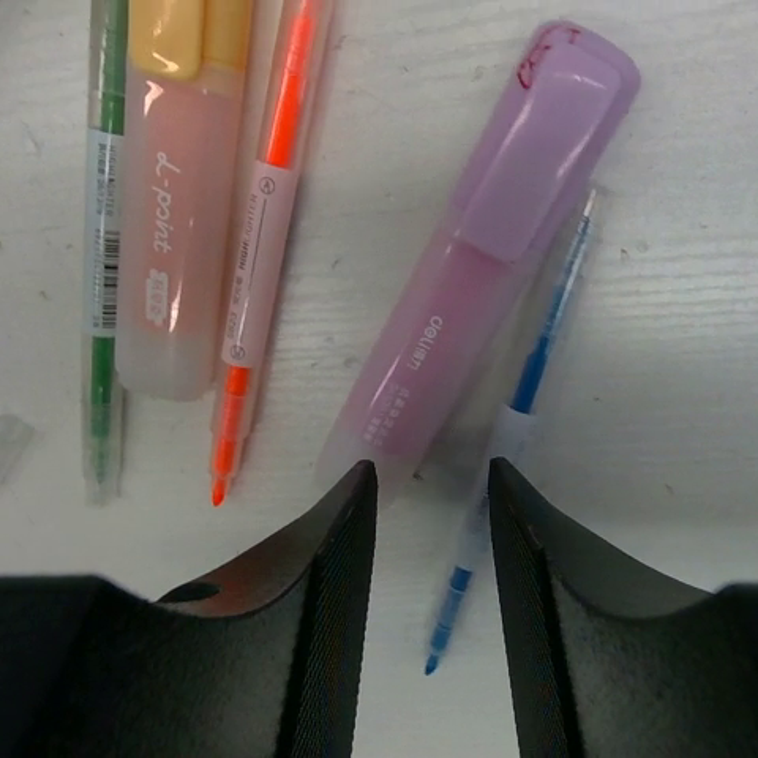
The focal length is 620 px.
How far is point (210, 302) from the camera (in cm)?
14.7
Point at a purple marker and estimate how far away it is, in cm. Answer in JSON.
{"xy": [474, 300], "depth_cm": 13.7}
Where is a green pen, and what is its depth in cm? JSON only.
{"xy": [108, 237], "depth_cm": 14.5}
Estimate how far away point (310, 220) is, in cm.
14.6
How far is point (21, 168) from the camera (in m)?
0.148
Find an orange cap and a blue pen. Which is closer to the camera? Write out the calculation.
Orange cap: pixel (168, 35), depth ≈ 12.0 cm
Blue pen: pixel (529, 395), depth ≈ 15.4 cm
Depths: 12.0 < 15.4
Closer to the camera: orange cap
